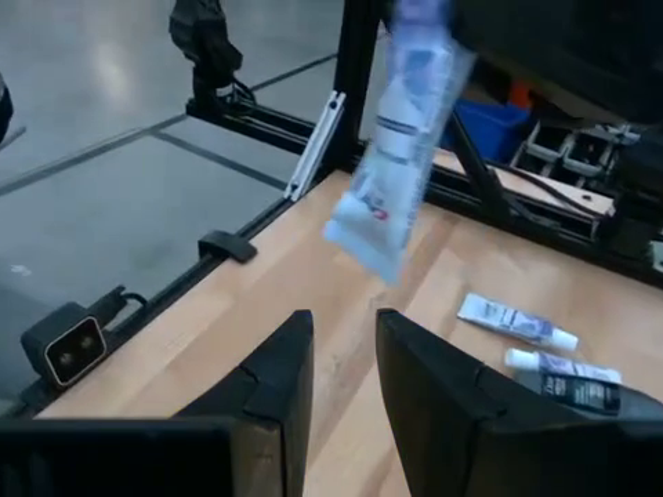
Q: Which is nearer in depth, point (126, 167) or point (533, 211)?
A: point (533, 211)
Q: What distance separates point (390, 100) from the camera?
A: 5.1 inches
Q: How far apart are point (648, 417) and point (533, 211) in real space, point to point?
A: 11.8 inches
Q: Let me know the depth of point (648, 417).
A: 13.4 inches
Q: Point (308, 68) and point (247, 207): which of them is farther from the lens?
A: point (308, 68)
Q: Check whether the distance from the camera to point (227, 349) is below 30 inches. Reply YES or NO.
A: YES
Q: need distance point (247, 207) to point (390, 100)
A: 76.7 inches
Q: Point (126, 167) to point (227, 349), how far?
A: 81.8 inches
